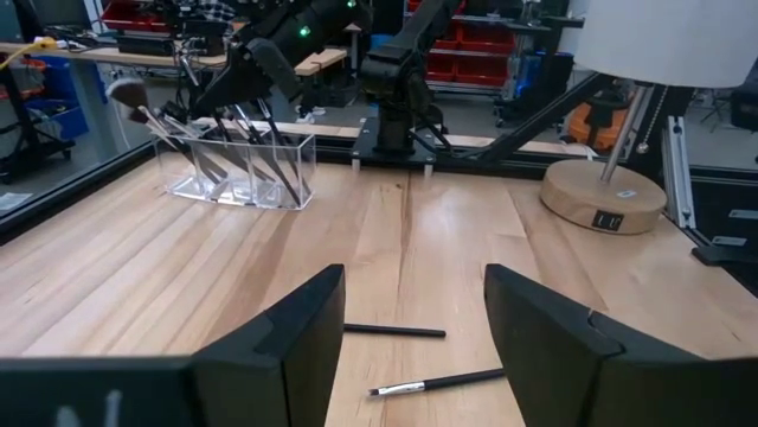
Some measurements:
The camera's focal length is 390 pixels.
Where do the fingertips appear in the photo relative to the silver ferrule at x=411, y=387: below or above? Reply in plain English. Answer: The fingertips appear above the silver ferrule at x=411, y=387 in the photo.
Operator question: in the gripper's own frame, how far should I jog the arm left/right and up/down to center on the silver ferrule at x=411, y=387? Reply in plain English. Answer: The in-plane displacement from the gripper axis to the silver ferrule at x=411, y=387 amounts to 0.9 centimetres to the right and 13.7 centimetres down.
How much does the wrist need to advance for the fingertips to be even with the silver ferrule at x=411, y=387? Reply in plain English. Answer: Counting only the direction the gripper points, the silver ferrule at x=411, y=387 is ahead of the jaw tips by 10.4 centimetres.
